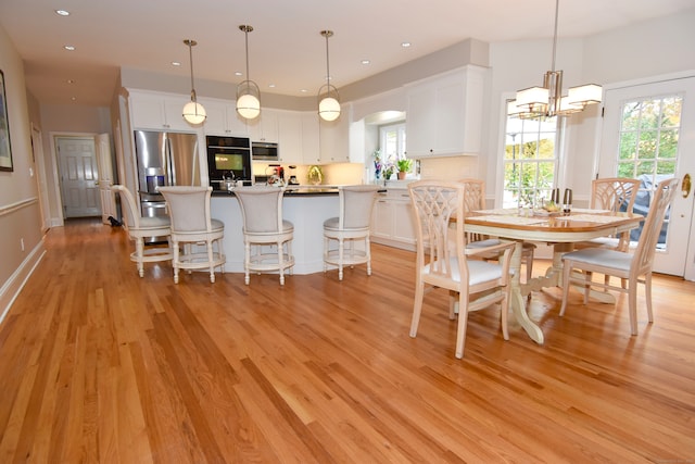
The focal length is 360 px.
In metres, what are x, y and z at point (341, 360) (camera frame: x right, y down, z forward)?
(-0.04, 0.78, 2.22)

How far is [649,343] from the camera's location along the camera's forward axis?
2396 mm

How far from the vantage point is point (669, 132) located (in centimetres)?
391

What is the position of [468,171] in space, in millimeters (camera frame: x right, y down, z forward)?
(1634, -821, 4922)

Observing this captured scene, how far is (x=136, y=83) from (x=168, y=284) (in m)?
3.47

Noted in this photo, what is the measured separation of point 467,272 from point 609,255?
1.34 m

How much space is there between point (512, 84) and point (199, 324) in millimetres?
4459

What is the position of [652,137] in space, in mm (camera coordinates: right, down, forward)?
(3360, -1042, 4023)

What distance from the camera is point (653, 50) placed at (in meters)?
3.90

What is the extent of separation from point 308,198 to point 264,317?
1621 mm

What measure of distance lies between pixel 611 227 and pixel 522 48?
125 inches

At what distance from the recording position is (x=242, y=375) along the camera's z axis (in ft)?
6.73

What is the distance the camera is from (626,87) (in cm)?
411

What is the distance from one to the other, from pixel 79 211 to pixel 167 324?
30.2ft

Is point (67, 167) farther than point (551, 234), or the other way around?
point (67, 167)

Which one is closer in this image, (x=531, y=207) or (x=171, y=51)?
(x=531, y=207)

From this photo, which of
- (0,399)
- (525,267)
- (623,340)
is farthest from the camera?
(525,267)

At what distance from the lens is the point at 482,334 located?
8.43 feet

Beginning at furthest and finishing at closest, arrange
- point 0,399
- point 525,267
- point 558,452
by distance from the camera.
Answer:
point 525,267, point 0,399, point 558,452

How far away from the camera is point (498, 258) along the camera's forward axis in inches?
110

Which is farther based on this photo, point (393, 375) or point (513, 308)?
point (513, 308)

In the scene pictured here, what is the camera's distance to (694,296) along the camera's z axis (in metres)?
3.33

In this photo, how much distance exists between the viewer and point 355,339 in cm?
250
